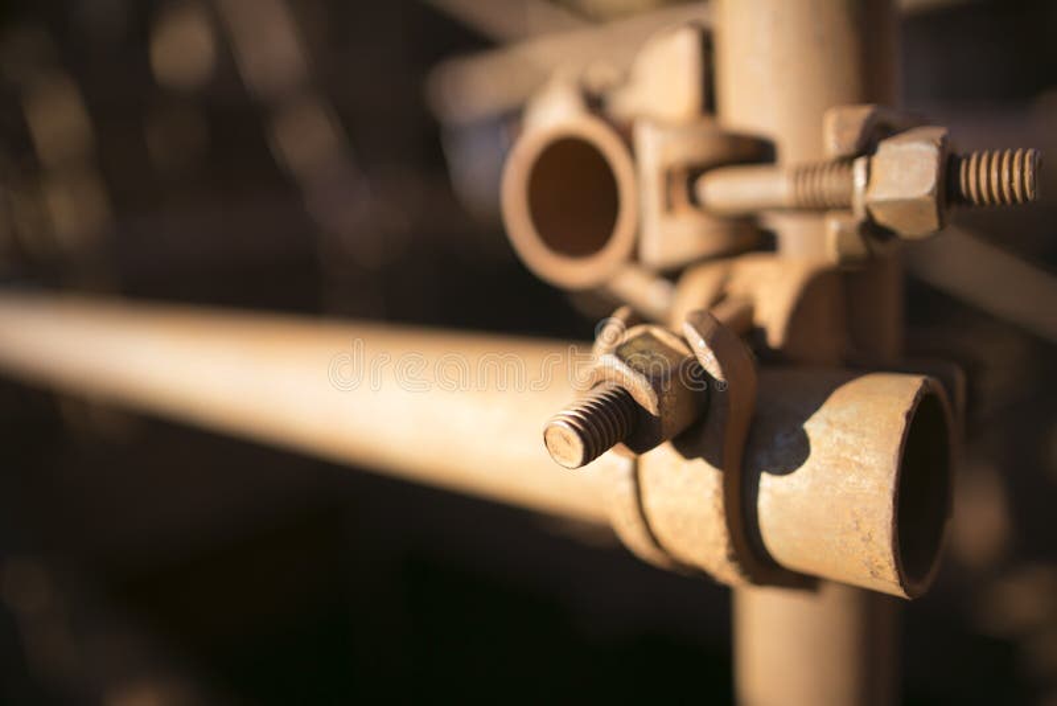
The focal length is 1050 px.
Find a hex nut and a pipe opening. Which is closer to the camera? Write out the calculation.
Hex nut: pixel (654, 382), depth: about 20.5 cm
Pipe opening: pixel (924, 491), depth: about 23.4 cm
Compare the depths: 20.5 < 23.4
Answer: hex nut
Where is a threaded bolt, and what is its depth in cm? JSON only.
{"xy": [591, 426], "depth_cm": 19.6}
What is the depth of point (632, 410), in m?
0.207
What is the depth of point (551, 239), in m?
0.296
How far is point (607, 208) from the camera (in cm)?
31.5
